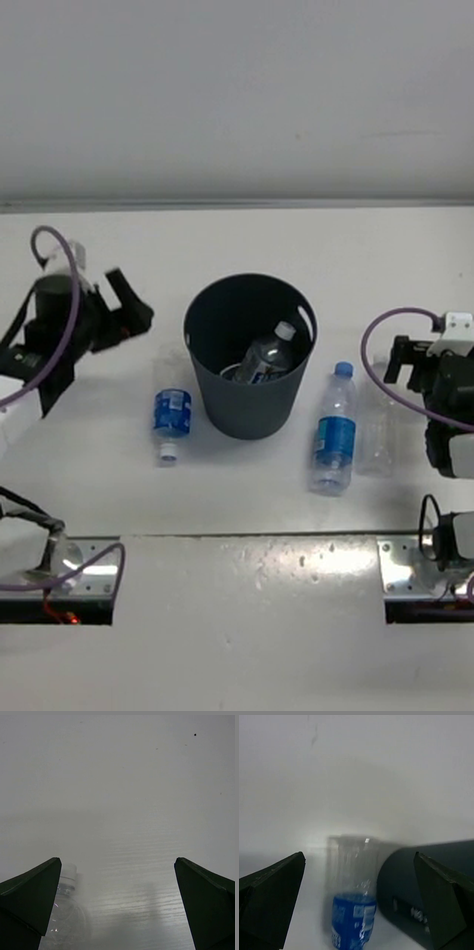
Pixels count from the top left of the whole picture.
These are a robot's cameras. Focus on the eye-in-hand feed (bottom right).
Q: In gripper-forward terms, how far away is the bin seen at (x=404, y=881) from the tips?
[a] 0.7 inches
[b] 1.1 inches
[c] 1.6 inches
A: c
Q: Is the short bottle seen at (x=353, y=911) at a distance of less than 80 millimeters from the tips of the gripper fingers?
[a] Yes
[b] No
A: b
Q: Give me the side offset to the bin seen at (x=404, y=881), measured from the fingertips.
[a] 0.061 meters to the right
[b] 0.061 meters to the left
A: a
